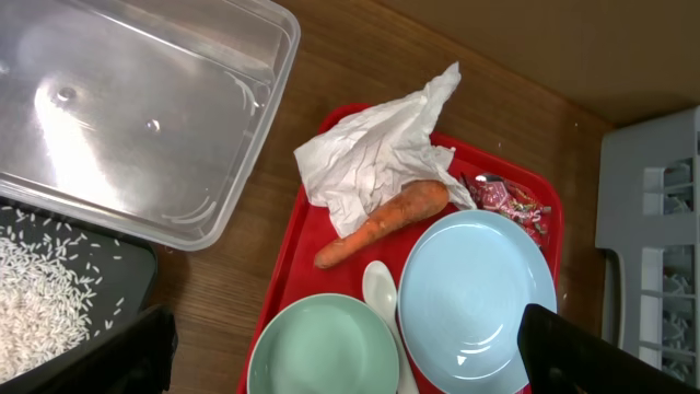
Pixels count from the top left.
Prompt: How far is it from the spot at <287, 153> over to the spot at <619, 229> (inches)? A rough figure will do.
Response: approximately 15 inches

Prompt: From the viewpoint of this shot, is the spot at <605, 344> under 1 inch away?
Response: nope

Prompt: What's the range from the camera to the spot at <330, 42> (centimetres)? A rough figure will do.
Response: approximately 38 centimetres

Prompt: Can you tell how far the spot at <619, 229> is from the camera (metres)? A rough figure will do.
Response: approximately 0.41 metres

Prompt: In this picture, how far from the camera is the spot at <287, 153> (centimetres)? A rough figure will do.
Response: approximately 35 centimetres

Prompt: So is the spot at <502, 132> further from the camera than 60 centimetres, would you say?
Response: nope

